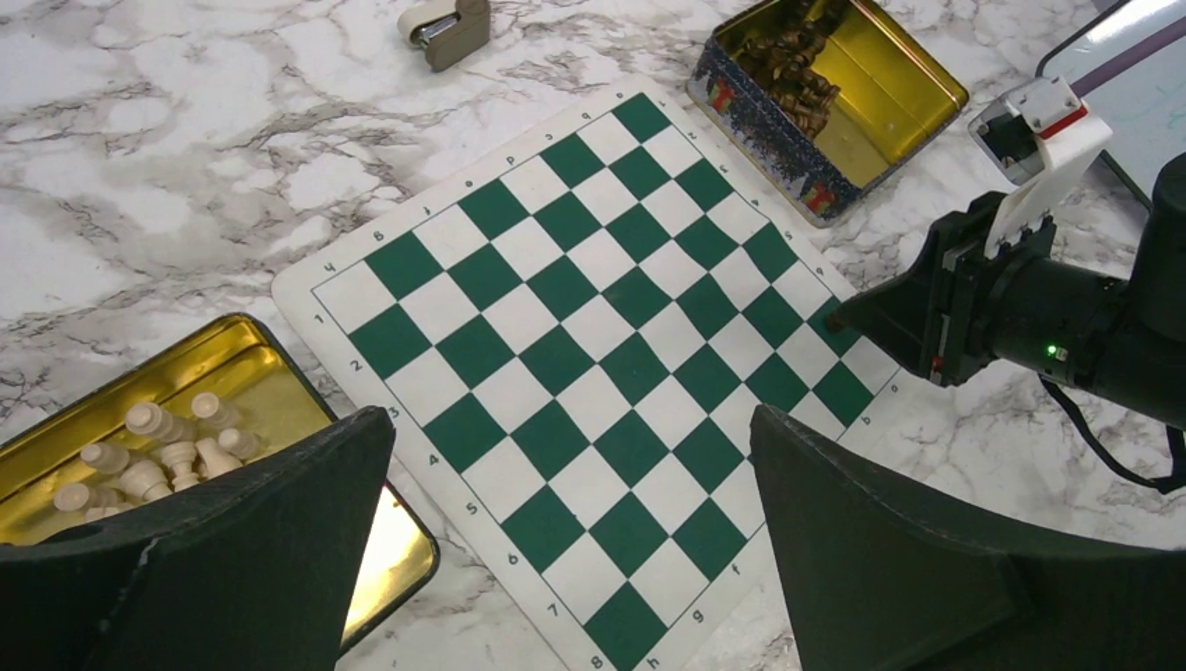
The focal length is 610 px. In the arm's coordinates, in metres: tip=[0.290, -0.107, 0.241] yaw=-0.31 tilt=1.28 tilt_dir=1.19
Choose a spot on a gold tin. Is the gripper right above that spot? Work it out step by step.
Gold tin: pixel (228, 362)
Spot straight below the gripper: (501, 524)
Gap right in the picture ≈ -0.159 m
Gap up in the picture ≈ 0.084 m
Picture right, in the arm's axes = (cos(yaw), sin(yaw)) = (cos(-0.31), sin(-0.31)) = (0.952, -0.305)
Picture up, in the arm's axes = (-sin(yaw), cos(yaw)) = (0.305, 0.952)
Move = gap right × picture right + gap up × picture up = -0.159 × (0.952, -0.305) + 0.084 × (0.305, 0.952) = (-0.126, 0.128) m
Target = tip + move = (0.290, -0.107) + (-0.126, 0.128) = (0.164, 0.021) m
Length of the move = √((-0.126)² + 0.128²) = 0.180 m
Lined up (within 0.02 m)? 0.180 ≥ 0.02, so no
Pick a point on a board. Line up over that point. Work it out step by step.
Board: pixel (569, 311)
Spot straight below the gripper: (501, 524)
Gap right in the picture ≈ 0.039 m
Gap up in the picture ≈ 0.138 m
Picture right, in the arm's axes = (cos(yaw), sin(yaw)) = (cos(-0.31), sin(-0.31)) = (0.952, -0.305)
Picture up, in the arm's axes = (-sin(yaw), cos(yaw)) = (0.305, 0.952)
Move = gap right × picture right + gap up × picture up = 0.039 × (0.952, -0.305) + 0.138 × (0.305, 0.952) = (0.079, 0.119) m
Target = tip + move = (0.290, -0.107) + (0.079, 0.119) = (0.369, 0.012) m
Length of the move = √(0.079² + 0.119²) = 0.143 m
Lined up to begin with (within 0.02 m)? 0.143 ≥ 0.02, so no
